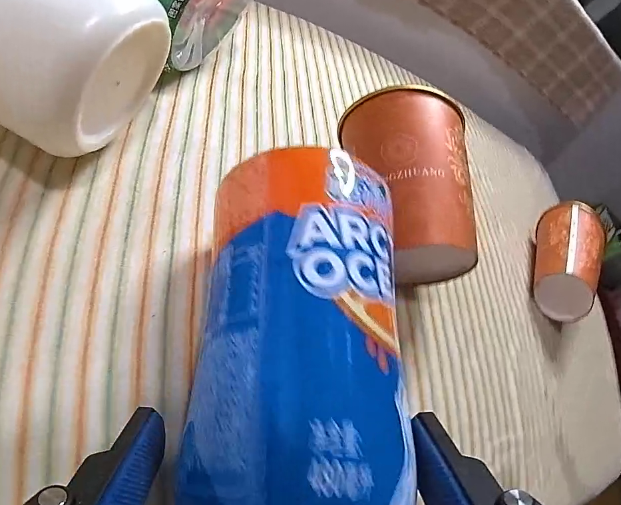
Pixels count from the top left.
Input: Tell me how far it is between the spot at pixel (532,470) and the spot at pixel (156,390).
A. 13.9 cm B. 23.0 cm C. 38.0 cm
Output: B
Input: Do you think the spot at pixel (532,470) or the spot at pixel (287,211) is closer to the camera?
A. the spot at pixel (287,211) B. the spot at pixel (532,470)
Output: A
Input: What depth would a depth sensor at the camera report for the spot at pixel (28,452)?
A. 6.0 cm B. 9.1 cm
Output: B
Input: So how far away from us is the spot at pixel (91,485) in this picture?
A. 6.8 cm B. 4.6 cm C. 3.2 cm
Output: A
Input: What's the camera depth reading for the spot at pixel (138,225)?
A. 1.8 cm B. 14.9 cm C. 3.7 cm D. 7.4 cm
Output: B
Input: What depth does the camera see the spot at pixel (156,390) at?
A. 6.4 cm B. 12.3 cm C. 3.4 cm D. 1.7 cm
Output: B
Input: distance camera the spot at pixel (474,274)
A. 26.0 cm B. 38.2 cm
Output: A
